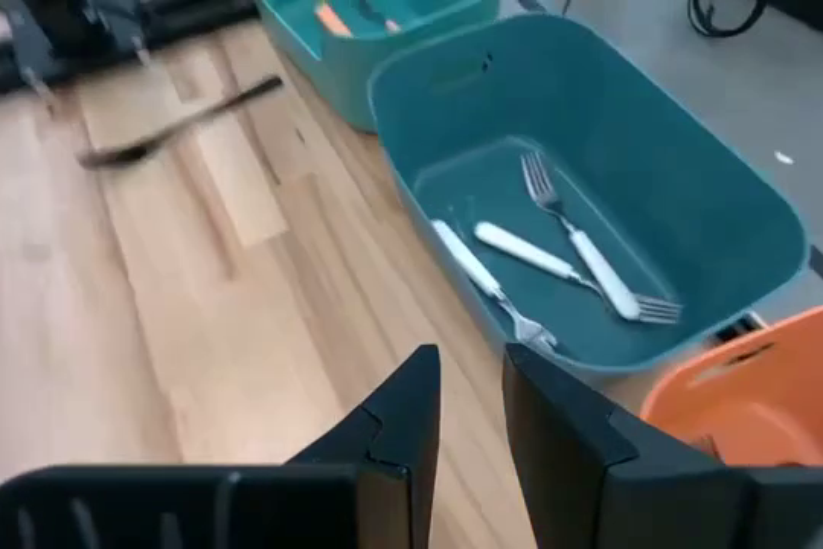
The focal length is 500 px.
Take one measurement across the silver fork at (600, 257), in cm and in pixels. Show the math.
Physical size ≈ 17.0 cm
Edges: (524, 176), (661, 322)
Size in the image = √((661 − 524)² + (322 − 176)²) = 200 px
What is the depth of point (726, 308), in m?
0.32
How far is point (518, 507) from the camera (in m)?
0.32
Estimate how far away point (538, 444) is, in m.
0.08
